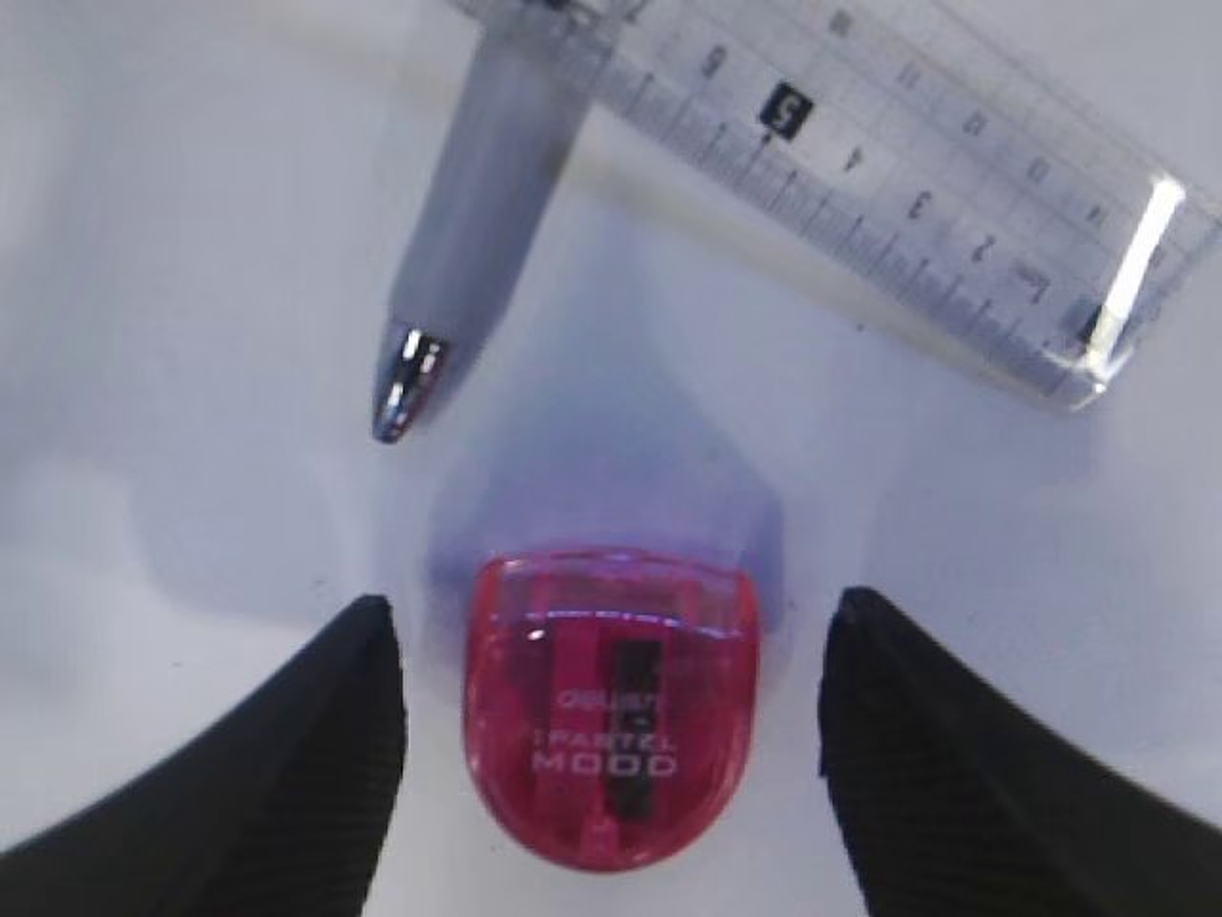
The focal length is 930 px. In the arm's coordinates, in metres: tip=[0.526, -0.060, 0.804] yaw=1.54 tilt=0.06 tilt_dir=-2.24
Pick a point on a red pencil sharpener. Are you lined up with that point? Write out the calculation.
Red pencil sharpener: pixel (611, 702)
Going straight down, the gripper lands at: (606, 618)
Error right in the image ≈ 0.001 m
Error up in the image ≈ -0.006 m
Image right, in the arm's axes = (cos(yaw), sin(yaw)) = (cos(1.54), sin(1.54)) = (0.031, 1.000)
Image up, in the arm's axes = (-sin(yaw), cos(yaw)) = (-1.000, 0.031)
Move = error right × image right + error up × image up = 0.001 × (0.031, 1.000) + (-0.006) × (-1.000, 0.031) = (0.006, 0.001) m
Goal = tip + move = (0.526, -0.060) + (0.006, 0.001) = (0.532, -0.059) m
Length of the move = √(0.006² + 0.001²) = 0.006 m
Lined up (within 0.02 m)? 0.006 < 0.02, so yes
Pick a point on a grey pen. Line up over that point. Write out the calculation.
Grey pen: pixel (480, 211)
Going straight down, the gripper lands at: (606, 618)
Error right in the image ≈ -0.015 m
Error up in the image ≈ 0.051 m
Image right, in the arm's axes = (cos(yaw), sin(yaw)) = (cos(1.54), sin(1.54)) = (0.031, 1.000)
Image up, in the arm's axes = (-sin(yaw), cos(yaw)) = (-1.000, 0.031)
Move = error right × image right + error up × image up = -0.015 × (0.031, 1.000) + 0.051 × (-1.000, 0.031) = (-0.051, -0.013) m
Goal = tip + move = (0.526, -0.060) + (-0.051, -0.013) = (0.475, -0.073) m
Length of the move = √((-0.051)² + (-0.013)²) = 0.053 m
Lined up before the move (within 0.02 m)? 0.053 ≥ 0.02, so no
